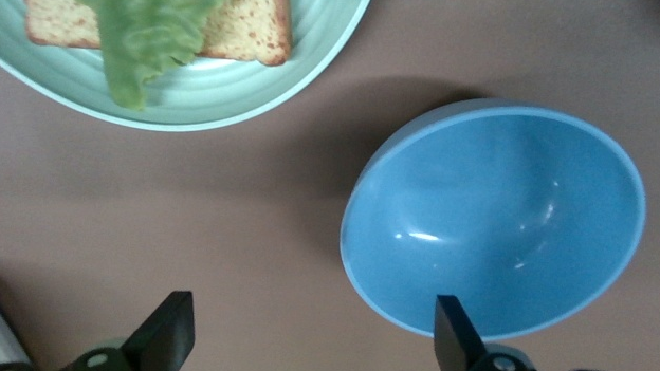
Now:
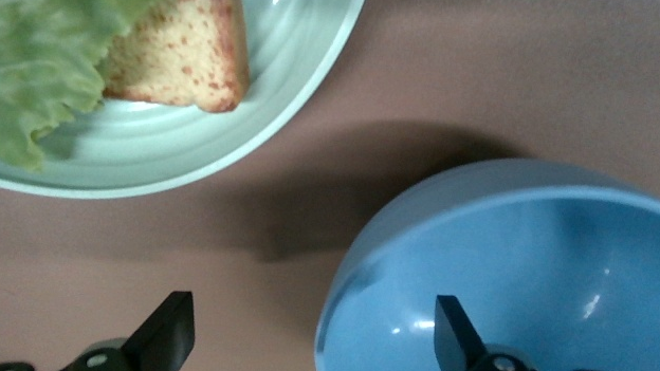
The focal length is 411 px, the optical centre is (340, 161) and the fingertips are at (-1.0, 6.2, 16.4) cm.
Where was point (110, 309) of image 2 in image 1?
[173, 237]
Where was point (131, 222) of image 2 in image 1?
[198, 156]
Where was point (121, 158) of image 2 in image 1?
[197, 103]
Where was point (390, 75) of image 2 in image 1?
[395, 41]
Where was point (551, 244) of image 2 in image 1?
[515, 164]
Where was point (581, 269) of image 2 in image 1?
[538, 184]
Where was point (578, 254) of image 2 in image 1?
[535, 172]
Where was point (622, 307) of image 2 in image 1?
[570, 215]
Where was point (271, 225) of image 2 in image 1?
[304, 163]
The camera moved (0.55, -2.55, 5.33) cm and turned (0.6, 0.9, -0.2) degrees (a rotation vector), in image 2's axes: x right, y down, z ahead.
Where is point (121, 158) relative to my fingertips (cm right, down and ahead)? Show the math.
Same point in image 1: (197, 103)
Lens distortion: small
Corrected for the turn = (197, 103) rotated by (-0.6, -0.9, 0.2) degrees = (190, 107)
Parallax in x = 190 - 121 = 69 px
Pixels from centre = 190 - 340 = -150 px
Depth = (focal length * move right - pixels from centre * move ahead) / parallax = (411 * 0.55 - (-150) * 5.33) / 69 = (226.05 - (-799.5)) / 69 = 1025.55 / 69 = 14.9 cm
Right of the camera = (x - centre x) * depth / focal length = (121 - 340) * 14.9 / 411 = -7.9 cm
Down from the camera = (y - centre y) * depth / focal length = (158 - 161) * 14.9 / 411 = -0.1 cm
Offset = (right, down, depth) - fingertips = (-7.9, -0.1, 14.9) - (-1.0, 6.2, 16.4) = (-6.9, -6.3, -1.5) cm
Between the fingers? no
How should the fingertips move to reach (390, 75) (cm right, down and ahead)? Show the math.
Same point in image 1: (395, 41)
Lens distortion: small
Corrected for the turn = (395, 41) rotated by (-0.6, -0.9, 0.2) degrees = (389, 46)
Parallax in y = 46 - 75 = -29 px
Pixels from centre = 46 - 161 = -115 px
Depth = (focal length * move down - pixels from centre * move ahead) / parallax = (411 * (-2.55) - (-115) * 5.33) / (-29) = (-1048.05 - (-612.95)) / (-29) = -435.1 / (-29) = 15.0 cm
Right of the camera = (x - centre x) * depth / focal length = (390 - 340) * 15.0 / 411 = 1.8 cm
Down from the camera = (y - centre y) * depth / focal length = (75 - 161) * 15.0 / 411 = -3.1 cm
Offset = (right, down, depth) - fingertips = (1.8, -3.1, 15.0) - (-1.0, 6.2, 16.4) = (2.8, -9.3, -1.4) cm
Between the fingers? no
